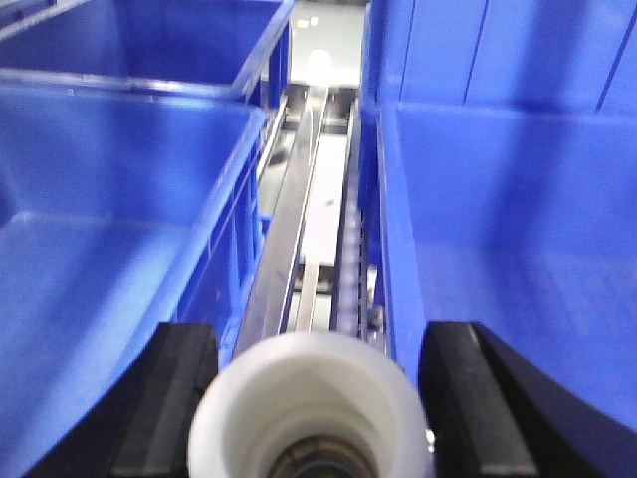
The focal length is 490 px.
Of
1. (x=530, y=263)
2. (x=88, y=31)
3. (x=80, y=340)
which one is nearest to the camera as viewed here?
(x=80, y=340)

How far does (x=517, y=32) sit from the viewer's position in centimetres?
45.3

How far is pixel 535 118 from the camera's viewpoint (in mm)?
475

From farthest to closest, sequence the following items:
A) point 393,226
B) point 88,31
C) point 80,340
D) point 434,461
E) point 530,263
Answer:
1. point 88,31
2. point 530,263
3. point 80,340
4. point 393,226
5. point 434,461

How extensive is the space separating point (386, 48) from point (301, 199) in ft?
0.810

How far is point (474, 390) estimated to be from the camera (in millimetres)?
88

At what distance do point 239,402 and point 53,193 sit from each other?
0.562 meters

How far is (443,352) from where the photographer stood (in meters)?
0.098

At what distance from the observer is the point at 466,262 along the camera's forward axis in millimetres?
551

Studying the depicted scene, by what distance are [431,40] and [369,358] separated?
17.01 inches

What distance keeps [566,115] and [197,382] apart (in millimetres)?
478

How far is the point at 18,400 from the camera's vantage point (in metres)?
0.403

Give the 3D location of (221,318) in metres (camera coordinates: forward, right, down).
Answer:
(0.464, -0.090, 0.091)

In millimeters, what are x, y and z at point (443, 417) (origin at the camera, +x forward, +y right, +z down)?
(93, 24, 37)

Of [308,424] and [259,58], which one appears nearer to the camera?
[308,424]

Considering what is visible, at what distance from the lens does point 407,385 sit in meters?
0.096

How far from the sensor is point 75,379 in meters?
0.421

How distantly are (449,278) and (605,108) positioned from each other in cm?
22.4

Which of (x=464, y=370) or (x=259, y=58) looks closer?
(x=464, y=370)

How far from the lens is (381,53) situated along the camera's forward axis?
0.483m

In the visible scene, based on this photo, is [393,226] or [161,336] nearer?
[161,336]

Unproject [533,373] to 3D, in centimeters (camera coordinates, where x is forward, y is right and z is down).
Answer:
(8.8, 3.9, 2.7)

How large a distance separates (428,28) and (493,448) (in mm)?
453
